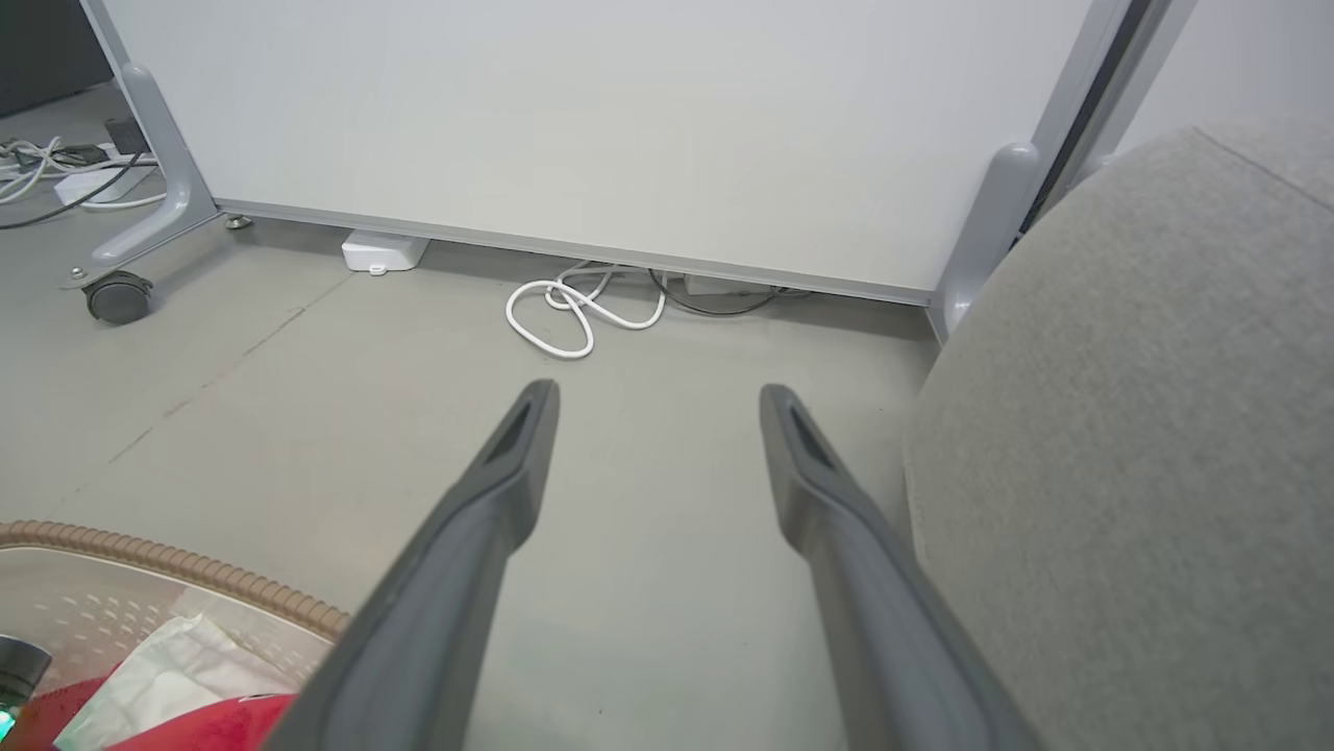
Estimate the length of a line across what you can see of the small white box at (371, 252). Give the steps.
Actual size ≈ 9.9 cm
Edge pixels: (342, 249), (420, 259)
Apparent size = √((420 - 342)² + (259 - 249)²) = 79 px
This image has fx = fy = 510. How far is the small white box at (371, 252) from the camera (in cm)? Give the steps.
Depth = focal length × actual size / apparent size = 510 × 9.9 / 79 = 63.9 cm
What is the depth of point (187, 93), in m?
0.572
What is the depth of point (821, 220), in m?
0.530
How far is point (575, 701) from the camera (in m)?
0.327
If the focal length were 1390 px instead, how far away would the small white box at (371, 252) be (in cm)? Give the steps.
Depth = focal length × actual size / apparent size = 1390 × 9.9 / 79 = 174.2 cm
